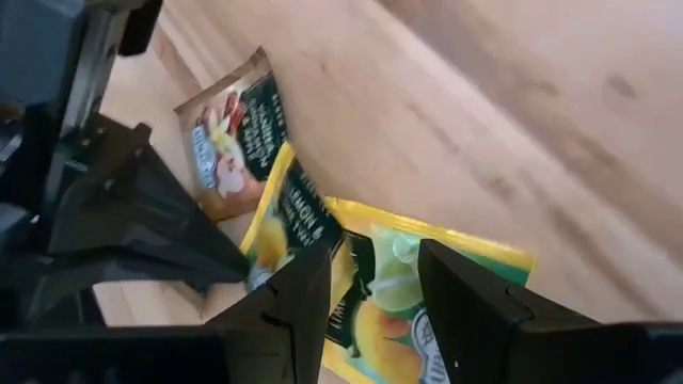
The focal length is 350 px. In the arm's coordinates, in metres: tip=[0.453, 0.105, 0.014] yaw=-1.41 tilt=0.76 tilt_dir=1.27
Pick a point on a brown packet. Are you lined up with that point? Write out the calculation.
Brown packet: at (233, 124)
Going straight down, the gripper lands at: (395, 246)
Offset right in the image ≈ -0.091 m
Offset up in the image ≈ 0.048 m
Image right, in the arm's axes = (cos(yaw), sin(yaw)) = (cos(-1.41), sin(-1.41)) = (0.160, -0.987)
Image up, in the arm's axes = (-sin(yaw), cos(yaw)) = (0.987, 0.160)
Move = offset right * image right + offset up * image up = -0.091 * (0.160, -0.987) + 0.048 * (0.987, 0.160) = (0.033, 0.097) m
Target = tip + move = (0.453, 0.105) + (0.033, 0.097) = (0.486, 0.202) m
Length of the move = sqrt(0.033^2 + 0.097^2) = 0.102 m
Lined up (within 0.02 m)? 0.102 >= 0.02, so no
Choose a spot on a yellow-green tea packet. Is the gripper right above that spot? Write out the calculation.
Yellow-green tea packet: at (295, 224)
Going straight down, the gripper lands at: (395, 246)
Offset right in the image ≈ -0.047 m
Offset up in the image ≈ 0.004 m
Image right, in the arm's axes = (cos(yaw), sin(yaw)) = (cos(-1.41), sin(-1.41)) = (0.160, -0.987)
Image up, in the arm's axes = (-sin(yaw), cos(yaw)) = (0.987, 0.160)
Move = offset right * image right + offset up * image up = -0.047 * (0.160, -0.987) + 0.004 * (0.987, 0.160) = (-0.004, 0.047) m
Target = tip + move = (0.453, 0.105) + (-0.004, 0.047) = (0.449, 0.152) m
Length of the move = sqrt((-0.004)^2 + 0.047^2) = 0.047 m
Lined up (within 0.02 m)? 0.047 >= 0.02, so no
